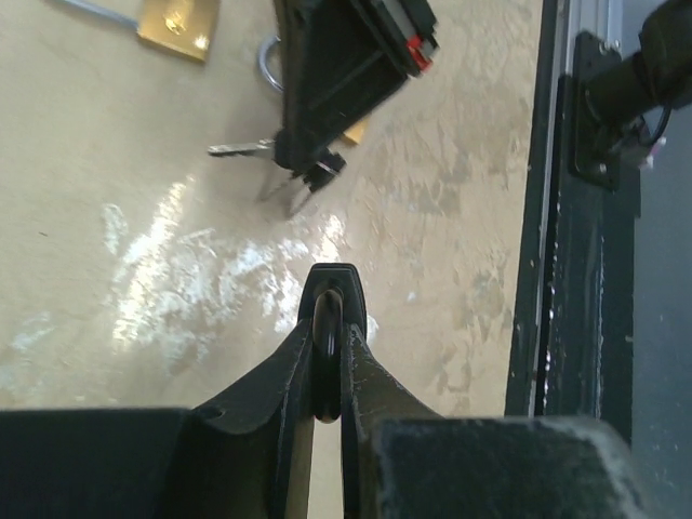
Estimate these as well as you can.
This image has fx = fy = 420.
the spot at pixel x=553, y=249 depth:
0.419 m
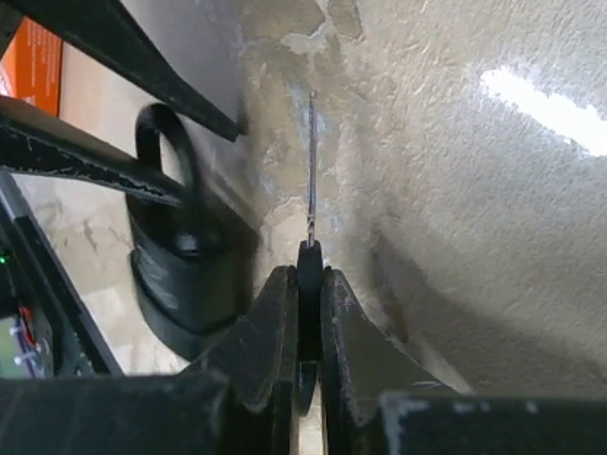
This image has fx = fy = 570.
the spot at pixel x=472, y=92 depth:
0.118 m
